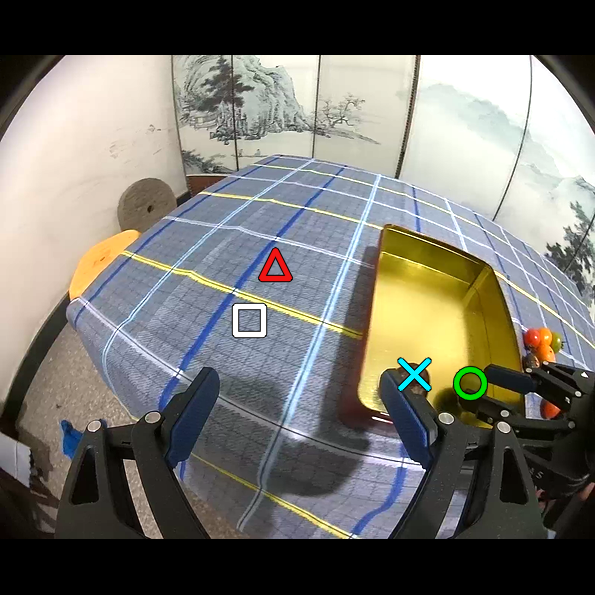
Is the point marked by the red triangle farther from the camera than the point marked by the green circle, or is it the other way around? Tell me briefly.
Farther: the point marked by the red triangle
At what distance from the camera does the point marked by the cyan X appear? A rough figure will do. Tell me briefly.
6 inches or so.
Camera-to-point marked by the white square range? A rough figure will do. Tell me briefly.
Roughly 9 inches.
